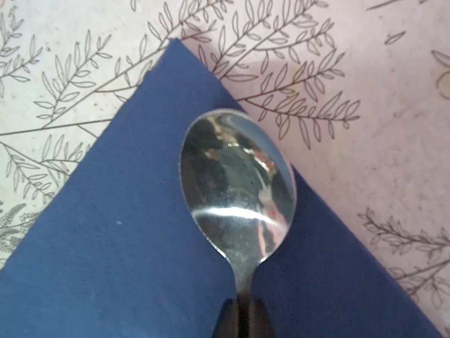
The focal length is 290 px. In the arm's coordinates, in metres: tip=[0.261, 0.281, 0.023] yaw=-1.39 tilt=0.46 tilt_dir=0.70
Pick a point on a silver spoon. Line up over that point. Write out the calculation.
Silver spoon: pixel (236, 170)
Where the gripper would land: (248, 298)
Offset right in the picture ≈ 0.000 m
Offset up in the picture ≈ 0.045 m
Picture right, in the arm's axes = (cos(yaw), sin(yaw)) = (cos(-1.39), sin(-1.39)) = (0.180, -0.984)
Picture up, in the arm's axes = (-sin(yaw), cos(yaw)) = (0.984, 0.180)
Move = offset right * picture right + offset up * picture up = 0.000 * (0.180, -0.984) + 0.045 * (0.984, 0.180) = (0.044, 0.008) m
Target = tip + move = (0.261, 0.281) + (0.044, 0.008) = (0.305, 0.289) m
Length of the move = sqrt(0.044^2 + 0.008^2) = 0.045 m
Lined up before the move (within 0.02 m)? 0.045 >= 0.02, so no
